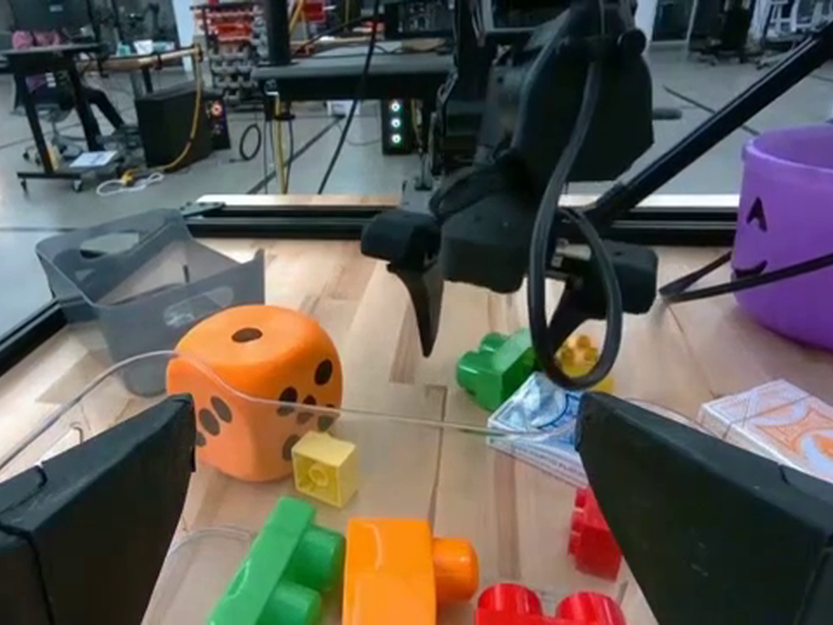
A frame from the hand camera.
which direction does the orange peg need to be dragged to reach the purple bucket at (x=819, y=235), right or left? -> right
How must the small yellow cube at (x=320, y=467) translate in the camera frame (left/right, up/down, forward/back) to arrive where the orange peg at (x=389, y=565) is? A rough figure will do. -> right: 3 cm, down: 2 cm and back: 7 cm
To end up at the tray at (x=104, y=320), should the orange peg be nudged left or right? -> left
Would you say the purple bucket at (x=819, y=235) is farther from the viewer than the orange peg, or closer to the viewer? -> farther
